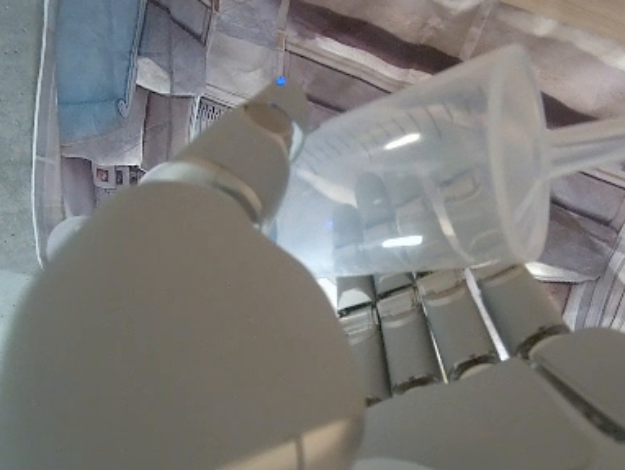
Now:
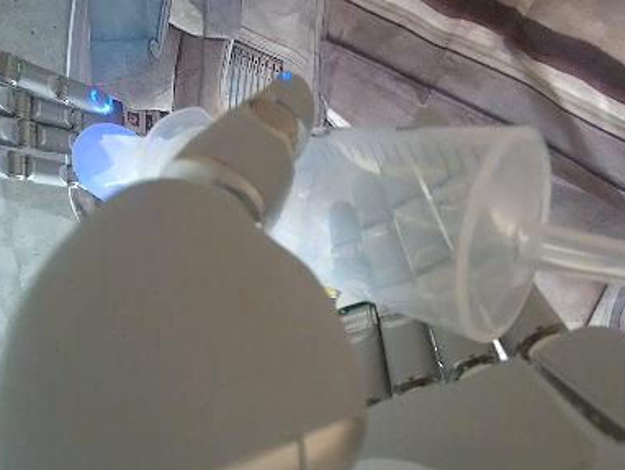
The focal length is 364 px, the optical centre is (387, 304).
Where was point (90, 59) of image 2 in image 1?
[58, 122]
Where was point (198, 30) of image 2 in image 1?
[165, 89]
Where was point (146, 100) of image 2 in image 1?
[115, 157]
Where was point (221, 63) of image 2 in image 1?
[189, 118]
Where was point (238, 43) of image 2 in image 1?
[204, 99]
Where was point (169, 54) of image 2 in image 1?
[137, 113]
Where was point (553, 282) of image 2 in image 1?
hidden
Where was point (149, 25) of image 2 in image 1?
[116, 86]
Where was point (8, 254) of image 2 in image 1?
out of view
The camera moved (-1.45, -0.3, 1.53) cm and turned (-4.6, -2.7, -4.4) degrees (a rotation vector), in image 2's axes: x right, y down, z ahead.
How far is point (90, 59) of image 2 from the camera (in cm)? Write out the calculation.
In image 1: (58, 122)
Lens distortion: small, but non-square pixels can throw off triangulation
Depth ≈ 72.4 cm
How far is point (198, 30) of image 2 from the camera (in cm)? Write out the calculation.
In image 1: (165, 89)
Lens distortion: small, but non-square pixels can throw off triangulation
Depth ≈ 67.3 cm
